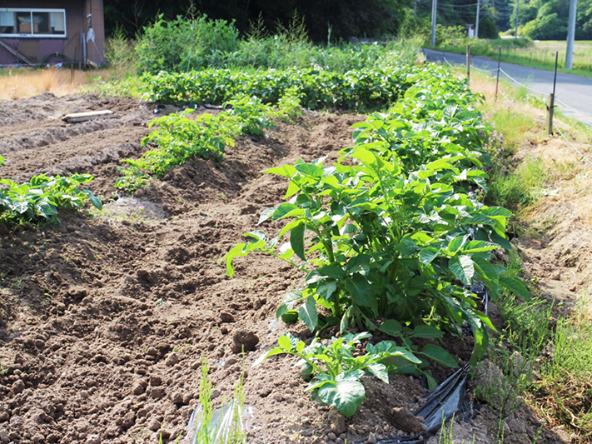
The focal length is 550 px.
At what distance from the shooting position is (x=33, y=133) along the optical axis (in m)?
7.82

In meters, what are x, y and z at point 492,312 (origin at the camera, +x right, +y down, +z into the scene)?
(1.33, 0.61, 3.71)

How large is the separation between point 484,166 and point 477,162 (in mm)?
2518

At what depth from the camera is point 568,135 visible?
7.98m

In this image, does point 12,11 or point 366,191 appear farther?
point 12,11

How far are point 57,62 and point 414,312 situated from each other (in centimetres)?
2011

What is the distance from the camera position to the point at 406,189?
2.67 m

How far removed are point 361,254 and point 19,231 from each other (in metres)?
2.85

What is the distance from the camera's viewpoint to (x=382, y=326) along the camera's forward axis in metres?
2.60

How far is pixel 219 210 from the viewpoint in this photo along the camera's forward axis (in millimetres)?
5603

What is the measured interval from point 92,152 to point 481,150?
453cm

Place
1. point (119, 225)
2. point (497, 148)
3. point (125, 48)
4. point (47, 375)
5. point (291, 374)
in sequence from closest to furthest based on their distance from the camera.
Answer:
point (291, 374) → point (47, 375) → point (119, 225) → point (497, 148) → point (125, 48)

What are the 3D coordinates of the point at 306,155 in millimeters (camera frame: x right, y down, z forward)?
(153, -942, 7758)

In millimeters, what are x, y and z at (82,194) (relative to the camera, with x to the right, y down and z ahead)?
(-1851, -239, 4755)

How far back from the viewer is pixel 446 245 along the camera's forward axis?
2595 mm

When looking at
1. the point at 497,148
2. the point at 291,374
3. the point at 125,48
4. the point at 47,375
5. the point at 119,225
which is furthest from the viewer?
the point at 125,48

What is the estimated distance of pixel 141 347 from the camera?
336 cm

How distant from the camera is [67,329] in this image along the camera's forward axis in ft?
11.2

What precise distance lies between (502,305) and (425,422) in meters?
1.60

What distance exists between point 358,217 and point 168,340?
1496 millimetres

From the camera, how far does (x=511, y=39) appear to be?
59652mm

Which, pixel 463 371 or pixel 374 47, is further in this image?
pixel 374 47

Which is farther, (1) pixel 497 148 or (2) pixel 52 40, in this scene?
(2) pixel 52 40
